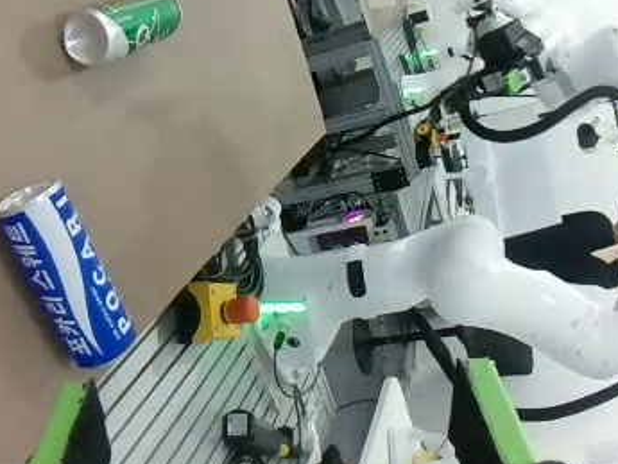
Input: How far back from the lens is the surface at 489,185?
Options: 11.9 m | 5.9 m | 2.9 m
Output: 2.9 m
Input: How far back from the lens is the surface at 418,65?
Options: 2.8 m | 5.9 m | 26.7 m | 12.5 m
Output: 2.8 m
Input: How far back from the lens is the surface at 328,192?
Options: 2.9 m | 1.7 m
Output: 2.9 m
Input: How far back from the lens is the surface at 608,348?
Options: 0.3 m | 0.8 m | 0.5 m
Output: 0.8 m
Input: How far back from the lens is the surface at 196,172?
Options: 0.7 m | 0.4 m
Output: 0.7 m
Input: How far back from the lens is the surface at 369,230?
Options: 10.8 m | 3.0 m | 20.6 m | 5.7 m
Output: 3.0 m
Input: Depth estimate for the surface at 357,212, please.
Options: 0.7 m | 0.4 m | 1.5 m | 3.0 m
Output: 3.0 m
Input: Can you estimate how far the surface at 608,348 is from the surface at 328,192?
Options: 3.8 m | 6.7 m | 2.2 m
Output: 2.2 m
